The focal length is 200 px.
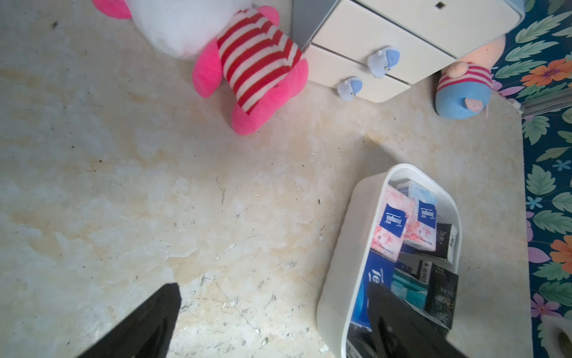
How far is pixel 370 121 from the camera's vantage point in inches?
12.92

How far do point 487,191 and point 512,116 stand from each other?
268 millimetres

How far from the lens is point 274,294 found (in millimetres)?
238

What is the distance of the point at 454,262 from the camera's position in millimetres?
270

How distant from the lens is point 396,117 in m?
0.354

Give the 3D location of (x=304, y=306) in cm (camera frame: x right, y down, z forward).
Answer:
(3.4, 14.9, 25.1)

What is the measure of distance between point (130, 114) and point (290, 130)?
17.8 centimetres

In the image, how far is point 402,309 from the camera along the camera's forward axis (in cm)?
7.5

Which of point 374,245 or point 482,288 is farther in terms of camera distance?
point 482,288

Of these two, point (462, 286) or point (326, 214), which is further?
point (462, 286)

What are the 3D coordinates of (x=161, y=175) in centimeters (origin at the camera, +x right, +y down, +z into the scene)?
(-11.9, -0.5, 20.6)

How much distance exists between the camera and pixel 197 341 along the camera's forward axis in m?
0.203

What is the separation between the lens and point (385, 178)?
238mm

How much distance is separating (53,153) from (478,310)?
2.227 ft

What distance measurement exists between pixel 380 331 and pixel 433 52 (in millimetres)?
277

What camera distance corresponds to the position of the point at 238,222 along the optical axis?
23.0 cm

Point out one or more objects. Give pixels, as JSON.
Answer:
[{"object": "storage box", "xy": [349, 235]}]

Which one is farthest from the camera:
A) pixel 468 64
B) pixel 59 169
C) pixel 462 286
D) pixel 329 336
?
pixel 462 286
